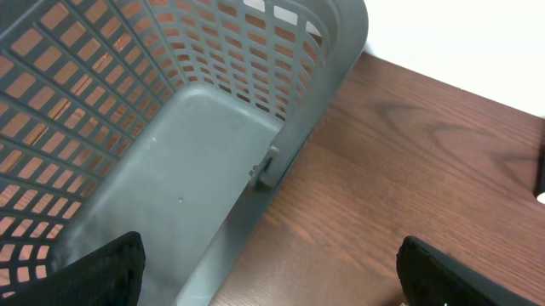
Approach-axis distance from fingertips to the grey basket at pixel <193, 82>, please. (in meters) Number only.
0.393

If you want to line up with the grey basket at pixel <193, 82>, is it a left or a right move?
left

